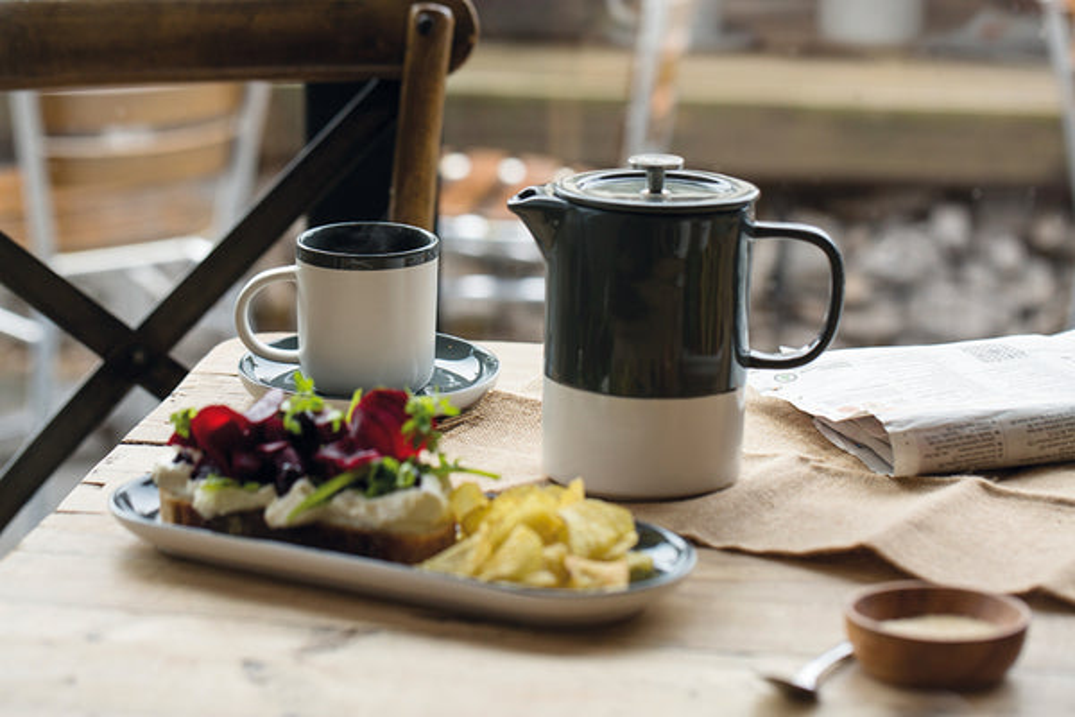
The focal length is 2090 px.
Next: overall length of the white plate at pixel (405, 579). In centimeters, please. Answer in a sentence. End to end, the white plate at pixel (405, 579) spans about 27.1 centimeters.
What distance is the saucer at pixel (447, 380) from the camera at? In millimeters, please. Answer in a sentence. Relative to the camera, the saucer at pixel (447, 380) sits at a depth of 1271 millimeters.
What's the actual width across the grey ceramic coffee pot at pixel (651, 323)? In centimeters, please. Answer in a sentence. The grey ceramic coffee pot at pixel (651, 323) measures 18.0 centimeters across.
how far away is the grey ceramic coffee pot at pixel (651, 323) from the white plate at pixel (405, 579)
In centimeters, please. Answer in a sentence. The white plate at pixel (405, 579) and the grey ceramic coffee pot at pixel (651, 323) sit about 19.9 centimeters from each other.
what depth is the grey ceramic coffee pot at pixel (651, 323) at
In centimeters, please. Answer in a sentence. The grey ceramic coffee pot at pixel (651, 323) appears at a camera distance of 109.0 centimeters.
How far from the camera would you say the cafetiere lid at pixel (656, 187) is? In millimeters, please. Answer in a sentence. The distance from the camera to the cafetiere lid at pixel (656, 187) is 1098 millimeters.
